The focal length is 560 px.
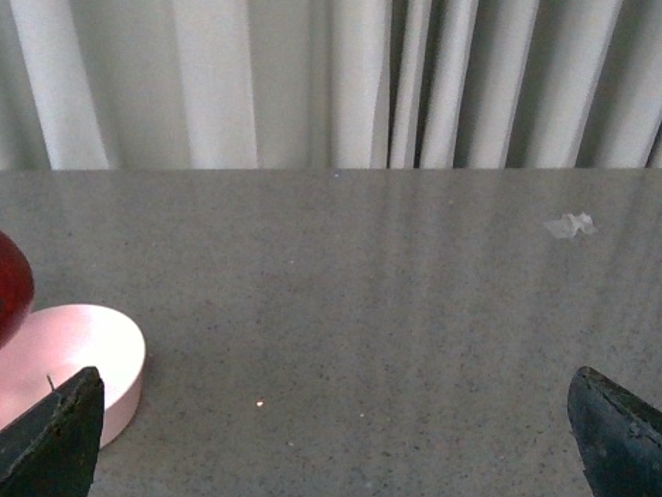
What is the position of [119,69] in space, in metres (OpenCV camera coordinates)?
(-0.261, -0.220, 0.676)

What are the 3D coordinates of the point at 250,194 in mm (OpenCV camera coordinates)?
(-98, -66, 677)

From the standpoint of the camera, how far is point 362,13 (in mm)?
628

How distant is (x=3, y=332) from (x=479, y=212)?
51.1cm

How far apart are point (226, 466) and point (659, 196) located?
0.614 m

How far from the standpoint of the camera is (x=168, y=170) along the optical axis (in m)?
0.740

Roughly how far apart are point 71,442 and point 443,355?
39.1 cm

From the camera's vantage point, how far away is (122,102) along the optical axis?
69.9 centimetres

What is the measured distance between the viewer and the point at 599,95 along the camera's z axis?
2.337 feet

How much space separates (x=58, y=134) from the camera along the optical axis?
0.690 meters

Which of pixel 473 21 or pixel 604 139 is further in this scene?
pixel 604 139

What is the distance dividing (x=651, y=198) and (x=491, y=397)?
42.5 centimetres

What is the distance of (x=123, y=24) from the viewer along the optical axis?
647 millimetres

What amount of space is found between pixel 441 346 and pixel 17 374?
322 millimetres

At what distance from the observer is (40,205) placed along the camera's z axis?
24.96 inches

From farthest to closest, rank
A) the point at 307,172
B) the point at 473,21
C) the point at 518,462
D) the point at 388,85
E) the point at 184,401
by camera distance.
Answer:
the point at 307,172 > the point at 388,85 > the point at 473,21 > the point at 184,401 > the point at 518,462

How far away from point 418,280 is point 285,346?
15.4cm

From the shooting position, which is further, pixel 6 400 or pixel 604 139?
pixel 604 139

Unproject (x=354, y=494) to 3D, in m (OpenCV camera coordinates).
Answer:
(0.014, 0.150, 0.340)

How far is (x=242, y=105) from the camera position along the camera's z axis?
680mm

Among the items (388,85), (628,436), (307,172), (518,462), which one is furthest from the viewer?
(307,172)

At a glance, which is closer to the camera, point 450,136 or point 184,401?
point 184,401

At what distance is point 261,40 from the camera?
642mm
